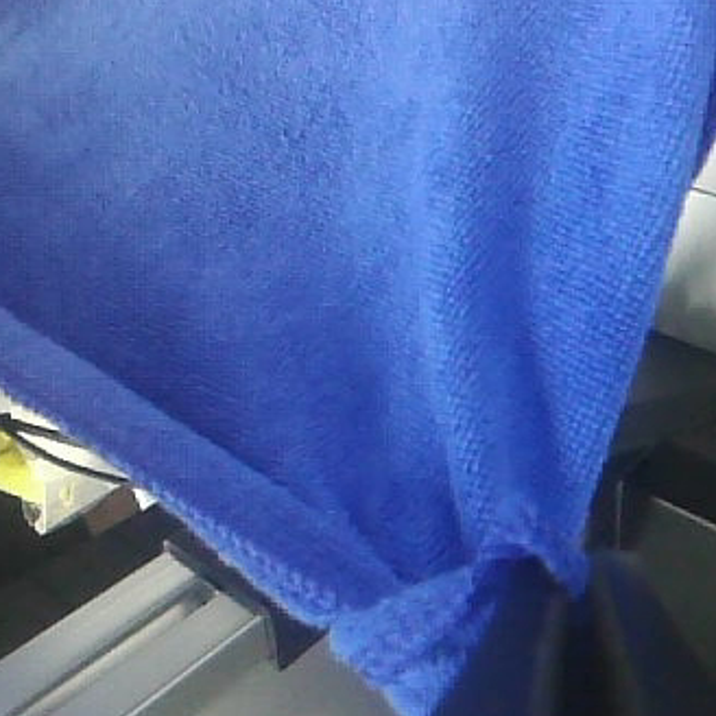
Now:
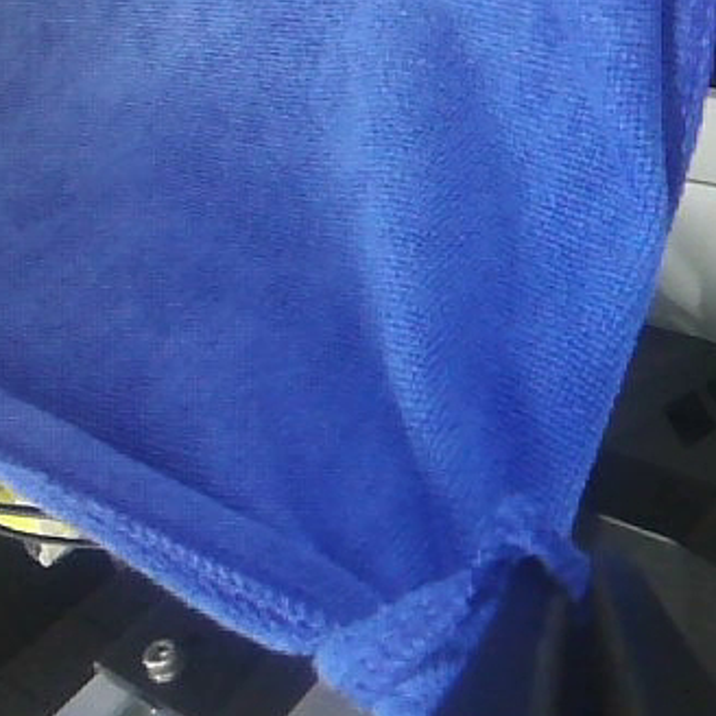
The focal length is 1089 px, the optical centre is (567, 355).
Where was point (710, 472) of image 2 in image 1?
out of view
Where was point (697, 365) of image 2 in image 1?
out of view
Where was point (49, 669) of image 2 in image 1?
[77, 579]
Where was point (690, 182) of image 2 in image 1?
out of view
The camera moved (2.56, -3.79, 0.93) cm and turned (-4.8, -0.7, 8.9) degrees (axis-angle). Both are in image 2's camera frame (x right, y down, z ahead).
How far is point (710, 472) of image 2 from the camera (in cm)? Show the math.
In image 1: out of view, so can't triangulate
Depth by eye ≈ 34.6 cm
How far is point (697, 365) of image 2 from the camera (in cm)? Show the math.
In image 1: out of view, so can't triangulate
Depth by eye ≈ 42.9 cm
